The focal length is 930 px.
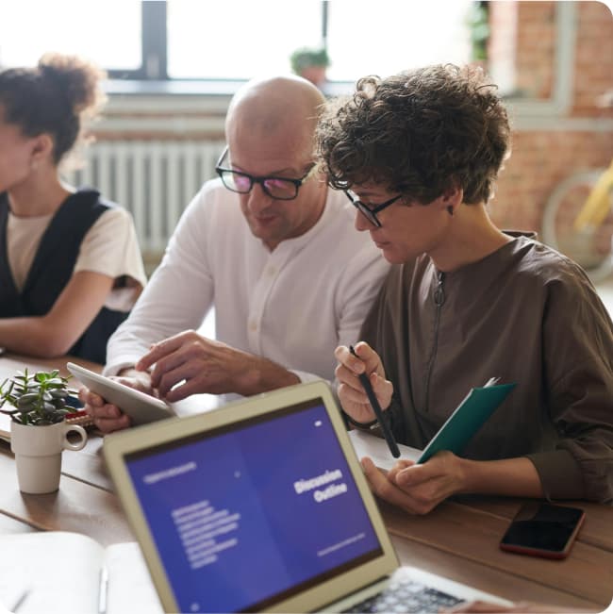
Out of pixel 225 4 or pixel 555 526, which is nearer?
pixel 555 526

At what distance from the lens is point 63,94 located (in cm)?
257

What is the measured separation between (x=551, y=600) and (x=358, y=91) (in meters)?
0.96

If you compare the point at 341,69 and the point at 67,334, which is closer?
the point at 67,334

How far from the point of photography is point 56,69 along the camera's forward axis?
254 centimetres

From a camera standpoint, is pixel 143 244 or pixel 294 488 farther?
pixel 143 244

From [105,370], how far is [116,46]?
4.24 metres

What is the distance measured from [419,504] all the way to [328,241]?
3.05ft

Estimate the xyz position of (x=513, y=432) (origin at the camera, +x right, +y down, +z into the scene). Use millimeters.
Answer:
(347, 210, 1565)

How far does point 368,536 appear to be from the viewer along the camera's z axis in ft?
3.35

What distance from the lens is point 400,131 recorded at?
1564 mm

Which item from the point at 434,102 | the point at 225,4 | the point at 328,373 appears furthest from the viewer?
the point at 225,4

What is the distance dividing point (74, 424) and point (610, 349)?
0.88 metres

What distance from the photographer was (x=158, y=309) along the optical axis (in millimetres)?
2193

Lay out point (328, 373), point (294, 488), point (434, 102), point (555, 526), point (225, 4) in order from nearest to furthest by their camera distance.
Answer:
point (294, 488)
point (555, 526)
point (434, 102)
point (328, 373)
point (225, 4)

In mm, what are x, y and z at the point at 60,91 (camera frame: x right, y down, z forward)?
(-673, -589, 2561)

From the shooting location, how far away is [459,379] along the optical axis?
165 cm

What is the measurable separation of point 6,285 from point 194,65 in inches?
146

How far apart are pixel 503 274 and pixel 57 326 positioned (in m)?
1.15

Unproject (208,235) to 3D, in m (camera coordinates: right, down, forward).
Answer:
(-0.23, -0.17, 2.21)

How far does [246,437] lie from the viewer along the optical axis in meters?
0.97

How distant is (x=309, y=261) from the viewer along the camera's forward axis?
2.09 m

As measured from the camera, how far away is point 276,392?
100 cm
